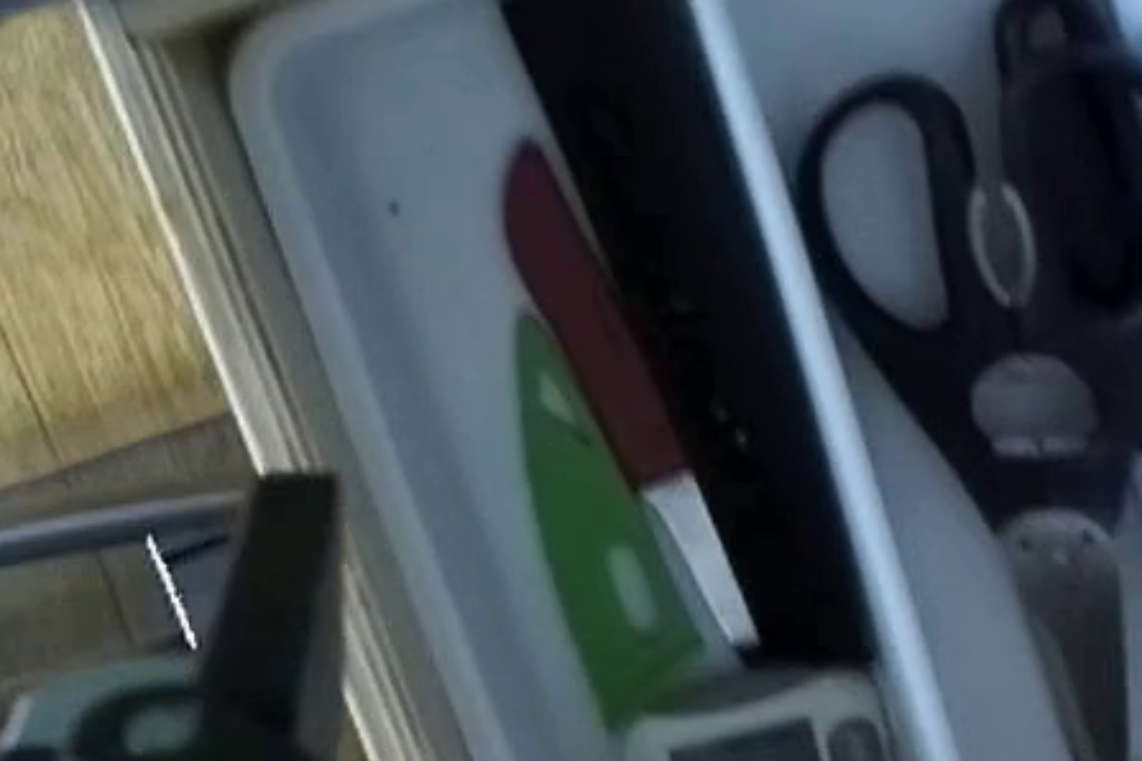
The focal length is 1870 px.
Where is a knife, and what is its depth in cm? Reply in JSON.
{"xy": [542, 233], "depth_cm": 42.4}
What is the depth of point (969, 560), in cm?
44.2
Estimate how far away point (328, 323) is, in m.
0.39
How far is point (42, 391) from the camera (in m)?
1.26
